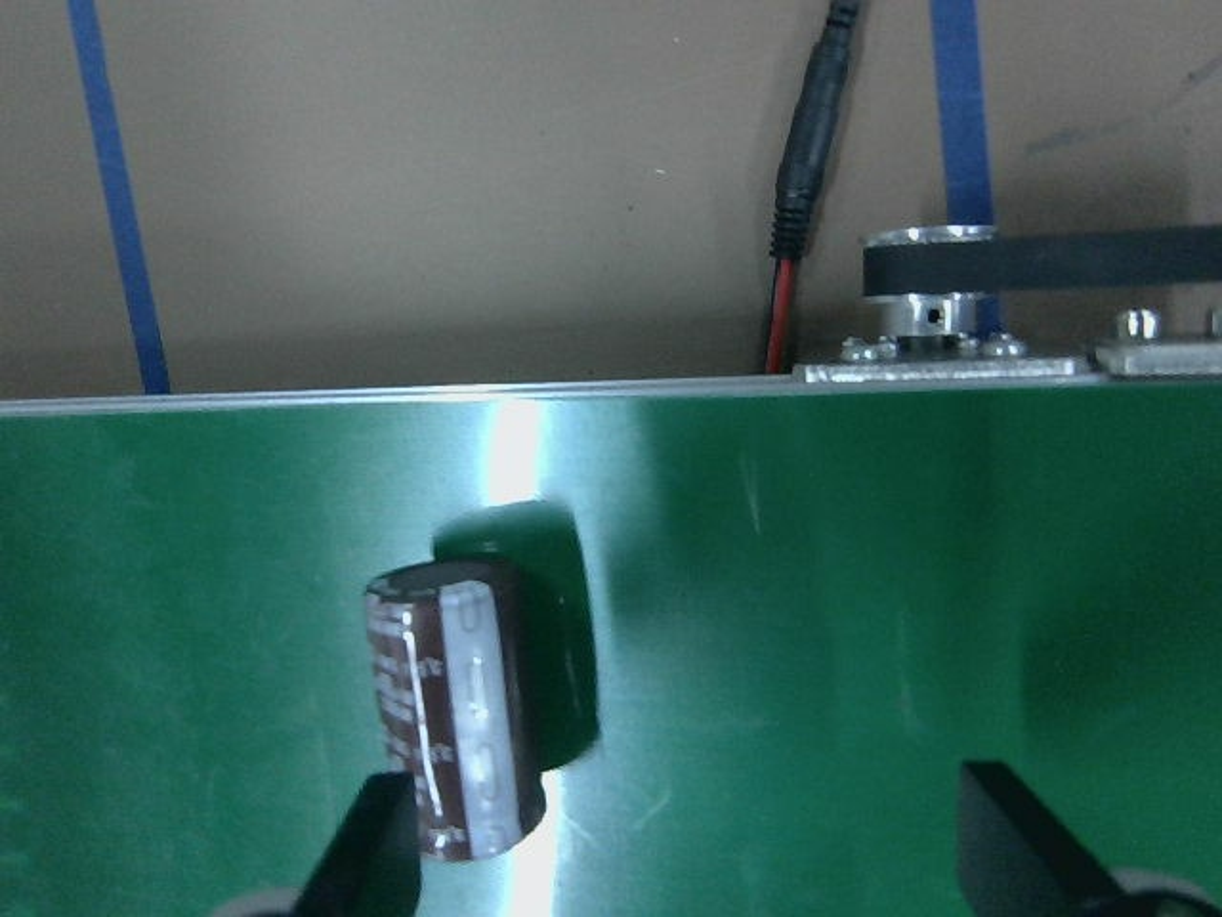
The camera is separated from the capacitor seen at (440, 619) by 168 mm.
Side to side, the width of the capacitor seen at (440, 619) is about 28 mm.
The true length of the capacitor seen at (440, 619), not its pixel size, is 59 mm.
